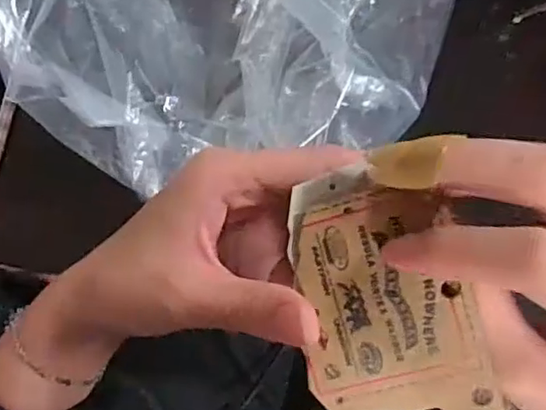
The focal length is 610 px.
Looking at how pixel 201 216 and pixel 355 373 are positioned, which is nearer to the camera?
pixel 355 373

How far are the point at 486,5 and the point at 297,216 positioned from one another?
0.832 feet

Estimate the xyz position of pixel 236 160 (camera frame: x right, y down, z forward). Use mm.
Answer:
(-13, -15, 213)

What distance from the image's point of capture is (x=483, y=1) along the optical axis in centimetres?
38.6

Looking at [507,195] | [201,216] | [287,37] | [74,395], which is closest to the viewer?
[507,195]

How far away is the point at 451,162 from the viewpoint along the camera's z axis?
0.564ft

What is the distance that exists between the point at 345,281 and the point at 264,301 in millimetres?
26

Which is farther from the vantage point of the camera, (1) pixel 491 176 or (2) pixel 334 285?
(2) pixel 334 285

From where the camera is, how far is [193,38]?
36.5 centimetres

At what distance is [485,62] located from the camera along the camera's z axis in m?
0.392

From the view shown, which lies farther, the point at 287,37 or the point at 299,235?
the point at 287,37

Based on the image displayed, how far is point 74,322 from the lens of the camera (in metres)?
0.242

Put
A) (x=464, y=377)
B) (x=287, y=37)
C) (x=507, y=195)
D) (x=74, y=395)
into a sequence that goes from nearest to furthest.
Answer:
(x=507, y=195), (x=464, y=377), (x=74, y=395), (x=287, y=37)

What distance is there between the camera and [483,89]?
15.55 inches

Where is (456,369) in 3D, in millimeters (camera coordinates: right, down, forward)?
(57, 52, 193)

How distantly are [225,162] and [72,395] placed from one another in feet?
0.476

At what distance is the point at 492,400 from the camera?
0.193 m

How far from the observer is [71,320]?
0.243 metres

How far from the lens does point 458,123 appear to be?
39.9 centimetres

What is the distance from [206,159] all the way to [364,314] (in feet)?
0.254

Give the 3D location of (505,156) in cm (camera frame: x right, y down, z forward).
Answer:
(6.0, -1.2, 16.8)

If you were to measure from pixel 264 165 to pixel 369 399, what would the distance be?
0.280 feet

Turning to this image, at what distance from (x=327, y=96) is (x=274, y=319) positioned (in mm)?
163
